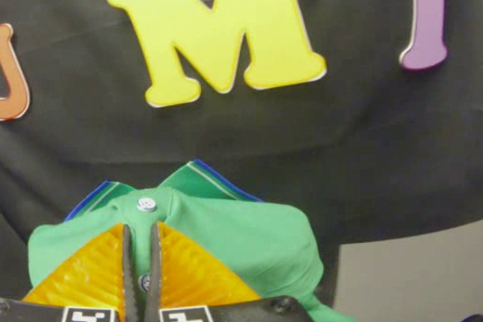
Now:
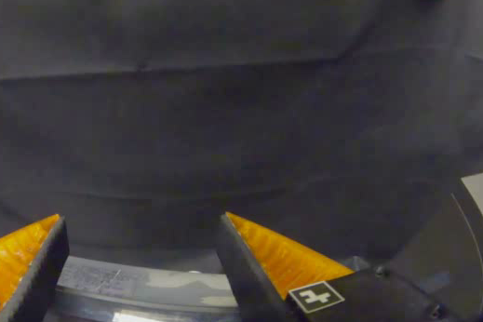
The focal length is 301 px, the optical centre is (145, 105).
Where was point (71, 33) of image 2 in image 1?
[155, 139]
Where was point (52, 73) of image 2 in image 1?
[145, 161]
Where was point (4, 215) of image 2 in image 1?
hidden
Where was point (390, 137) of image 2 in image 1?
[388, 186]
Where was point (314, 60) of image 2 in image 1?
[314, 146]
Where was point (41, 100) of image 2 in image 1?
[139, 175]
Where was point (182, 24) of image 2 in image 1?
[224, 133]
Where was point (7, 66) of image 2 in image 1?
[115, 155]
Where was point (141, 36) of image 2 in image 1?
[199, 141]
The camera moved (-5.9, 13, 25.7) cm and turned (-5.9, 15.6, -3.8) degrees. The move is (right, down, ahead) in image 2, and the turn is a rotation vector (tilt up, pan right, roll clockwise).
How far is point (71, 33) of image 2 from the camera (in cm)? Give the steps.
Match in image 1: (155, 139)
Lens distortion: too large to triangulate
Depth ≈ 40.8 cm
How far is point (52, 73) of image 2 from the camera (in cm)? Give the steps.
Match in image 1: (145, 161)
Lens distortion: too large to triangulate
Depth ≈ 44.6 cm
